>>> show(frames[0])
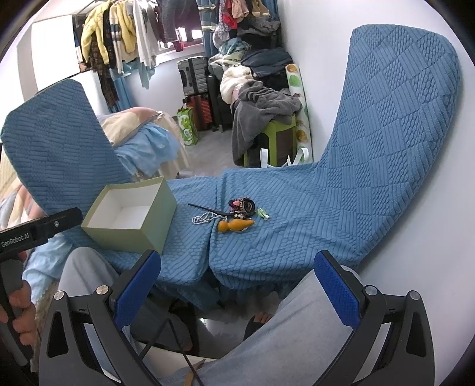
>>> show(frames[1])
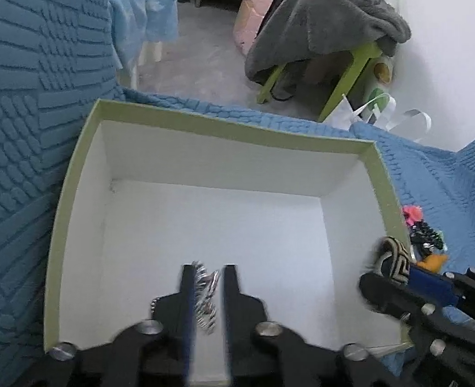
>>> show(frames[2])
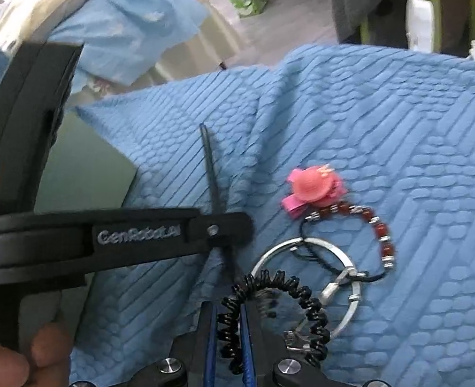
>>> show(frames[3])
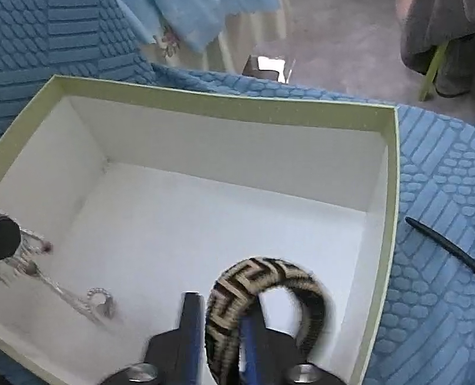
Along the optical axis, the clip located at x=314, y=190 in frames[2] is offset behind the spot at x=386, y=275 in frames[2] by 24 mm.
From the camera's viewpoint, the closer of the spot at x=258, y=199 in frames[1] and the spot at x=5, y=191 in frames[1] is the spot at x=5, y=191 in frames[1].
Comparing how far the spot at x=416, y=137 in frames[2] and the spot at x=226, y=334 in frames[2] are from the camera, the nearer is the spot at x=226, y=334 in frames[2].
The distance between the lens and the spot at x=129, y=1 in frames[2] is 502 mm.
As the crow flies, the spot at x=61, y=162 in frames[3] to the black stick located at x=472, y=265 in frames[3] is 326 mm.
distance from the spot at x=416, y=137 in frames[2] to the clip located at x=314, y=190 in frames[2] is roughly 93 mm
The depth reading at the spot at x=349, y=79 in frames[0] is 343 mm.
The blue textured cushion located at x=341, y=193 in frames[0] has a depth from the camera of 449 mm.
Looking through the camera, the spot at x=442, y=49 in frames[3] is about 711 mm away.
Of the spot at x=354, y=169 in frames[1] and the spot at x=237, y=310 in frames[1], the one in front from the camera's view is the spot at x=237, y=310 in frames[1].
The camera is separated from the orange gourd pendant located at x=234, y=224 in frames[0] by 429 mm.
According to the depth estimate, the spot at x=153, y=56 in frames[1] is 788 mm from the camera.
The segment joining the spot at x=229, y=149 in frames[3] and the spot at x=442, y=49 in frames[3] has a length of 751 mm.
